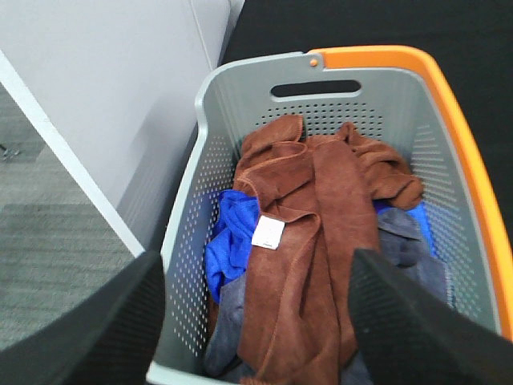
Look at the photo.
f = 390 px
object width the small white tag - 27 mm
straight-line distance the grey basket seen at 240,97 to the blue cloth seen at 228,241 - 192 mm
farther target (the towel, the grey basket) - the grey basket
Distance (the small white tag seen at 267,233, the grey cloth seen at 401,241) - 147 mm
